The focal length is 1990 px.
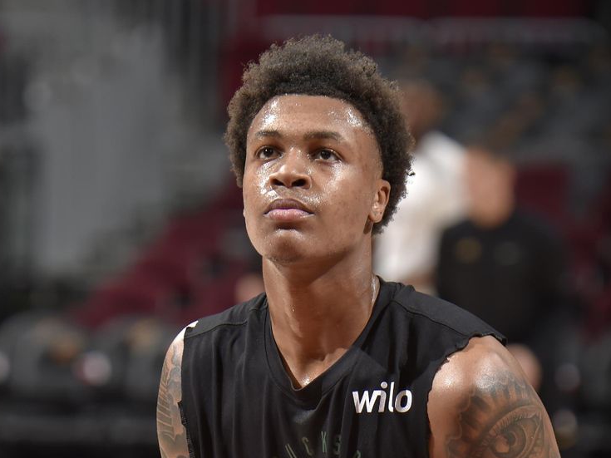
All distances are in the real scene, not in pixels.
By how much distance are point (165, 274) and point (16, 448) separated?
436cm

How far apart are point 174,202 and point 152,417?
7.43 metres

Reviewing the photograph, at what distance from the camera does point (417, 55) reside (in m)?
20.1

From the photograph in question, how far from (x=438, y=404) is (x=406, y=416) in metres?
0.10

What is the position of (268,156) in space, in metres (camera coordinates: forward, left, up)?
(4.43, 0.08, 0.16)

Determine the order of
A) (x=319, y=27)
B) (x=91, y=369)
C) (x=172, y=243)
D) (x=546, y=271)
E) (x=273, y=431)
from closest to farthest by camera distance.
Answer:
(x=273, y=431)
(x=546, y=271)
(x=91, y=369)
(x=172, y=243)
(x=319, y=27)

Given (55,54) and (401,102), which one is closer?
(401,102)

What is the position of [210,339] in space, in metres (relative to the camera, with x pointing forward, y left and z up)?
(4.77, 0.23, -0.26)

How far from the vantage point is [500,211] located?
956cm

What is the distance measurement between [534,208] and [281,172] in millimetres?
12423

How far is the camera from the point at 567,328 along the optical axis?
949 centimetres

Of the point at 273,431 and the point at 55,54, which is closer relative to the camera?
the point at 273,431

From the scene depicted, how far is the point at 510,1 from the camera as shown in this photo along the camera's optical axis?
22.7m

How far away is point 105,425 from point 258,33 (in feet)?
32.1

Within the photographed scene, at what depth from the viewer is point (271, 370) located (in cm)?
453

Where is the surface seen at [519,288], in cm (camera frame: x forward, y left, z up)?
(924, -100, -27)

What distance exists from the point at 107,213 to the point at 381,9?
5.62m

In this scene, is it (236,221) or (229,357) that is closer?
(229,357)

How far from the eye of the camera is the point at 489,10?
22.6 metres

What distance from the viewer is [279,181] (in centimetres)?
426

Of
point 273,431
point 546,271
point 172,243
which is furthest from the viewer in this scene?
point 172,243

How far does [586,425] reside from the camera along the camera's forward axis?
12.0m

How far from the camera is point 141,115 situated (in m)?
19.0
